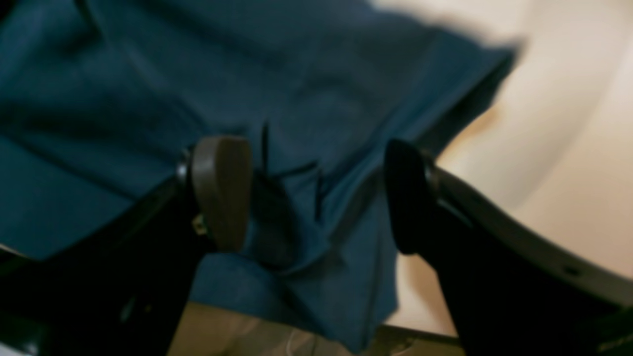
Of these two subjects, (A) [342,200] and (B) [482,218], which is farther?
(A) [342,200]

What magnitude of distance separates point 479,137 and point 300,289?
0.148m

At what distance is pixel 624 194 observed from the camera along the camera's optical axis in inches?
8.24

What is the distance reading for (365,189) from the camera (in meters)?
0.158

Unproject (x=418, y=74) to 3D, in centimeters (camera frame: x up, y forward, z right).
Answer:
(6.1, 15.7, 5.9)

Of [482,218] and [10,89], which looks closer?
[482,218]

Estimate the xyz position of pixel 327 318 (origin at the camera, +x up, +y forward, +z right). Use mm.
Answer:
(-86, 167, 6)

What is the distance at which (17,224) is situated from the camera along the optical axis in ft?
0.442

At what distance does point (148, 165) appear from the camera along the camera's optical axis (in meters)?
0.124

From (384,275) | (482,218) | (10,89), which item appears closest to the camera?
(482,218)

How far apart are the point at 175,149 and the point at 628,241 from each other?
343 mm

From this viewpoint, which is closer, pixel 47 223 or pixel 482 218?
pixel 482 218

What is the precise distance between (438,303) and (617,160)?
0.574 feet

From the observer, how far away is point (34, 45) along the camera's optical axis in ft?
0.393

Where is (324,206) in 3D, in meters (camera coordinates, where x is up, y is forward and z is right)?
(-0.016, 0.154, 0.004)

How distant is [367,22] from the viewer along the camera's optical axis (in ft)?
0.484

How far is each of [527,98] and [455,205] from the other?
0.157 m

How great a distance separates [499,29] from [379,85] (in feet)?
0.282

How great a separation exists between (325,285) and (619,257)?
0.253 metres

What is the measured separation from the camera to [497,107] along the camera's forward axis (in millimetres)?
173

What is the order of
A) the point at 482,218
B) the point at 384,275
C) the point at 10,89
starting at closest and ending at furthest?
the point at 482,218 → the point at 10,89 → the point at 384,275

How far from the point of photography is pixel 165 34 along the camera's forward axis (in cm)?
13.1

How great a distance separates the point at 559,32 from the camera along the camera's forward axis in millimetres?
171
